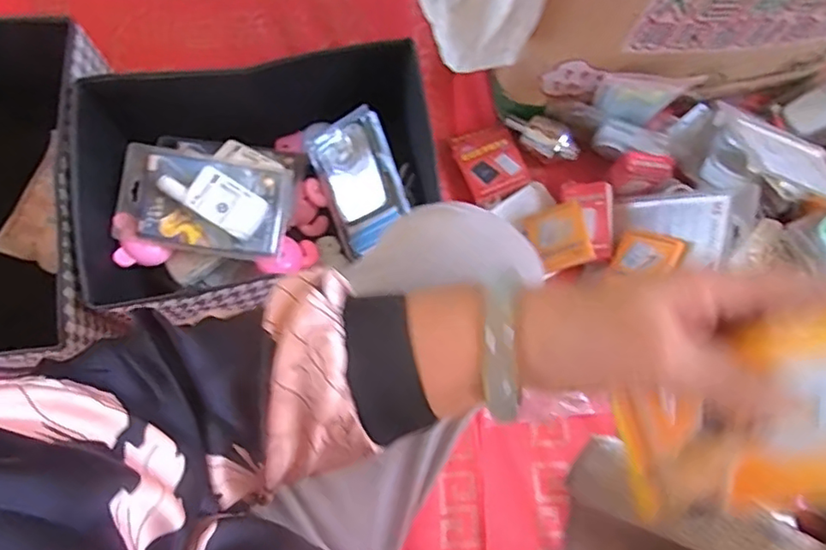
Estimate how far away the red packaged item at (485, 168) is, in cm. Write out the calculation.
Opposite edges: (474, 132), (505, 198)
Physical size ≈ 10.5 cm
Apparent size = √((505 - 474)² + (198 - 132)²) = 73 px
Focal length ≈ 580 px
Depth = focal length · physical size / apparent size = 580 · 10.5 / 73 = 83.4 cm
